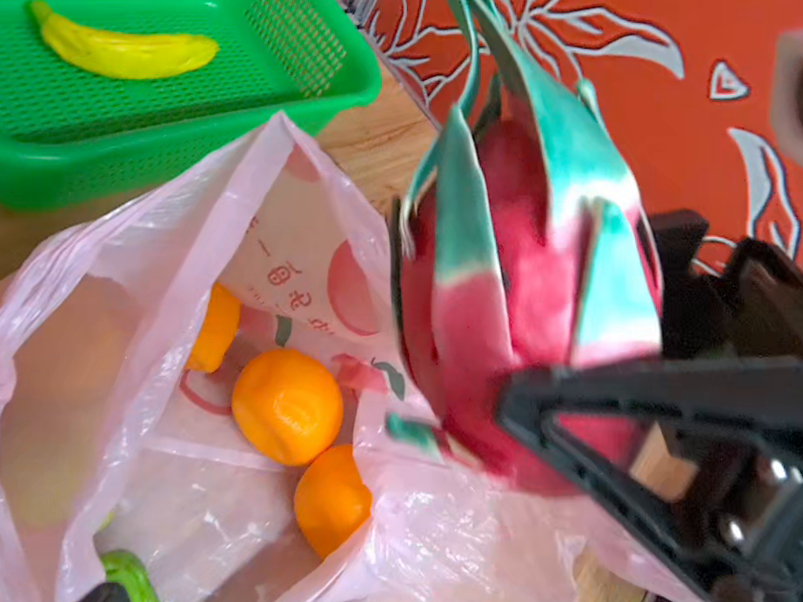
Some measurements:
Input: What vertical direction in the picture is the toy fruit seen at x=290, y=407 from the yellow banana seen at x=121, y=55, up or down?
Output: Down.
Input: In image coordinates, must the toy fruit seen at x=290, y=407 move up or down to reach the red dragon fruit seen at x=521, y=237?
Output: Up.
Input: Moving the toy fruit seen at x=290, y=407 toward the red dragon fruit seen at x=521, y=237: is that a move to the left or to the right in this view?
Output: Right.
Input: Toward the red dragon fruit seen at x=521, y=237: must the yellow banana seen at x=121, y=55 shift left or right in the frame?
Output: Right.
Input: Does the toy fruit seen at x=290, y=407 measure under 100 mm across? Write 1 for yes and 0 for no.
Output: 1
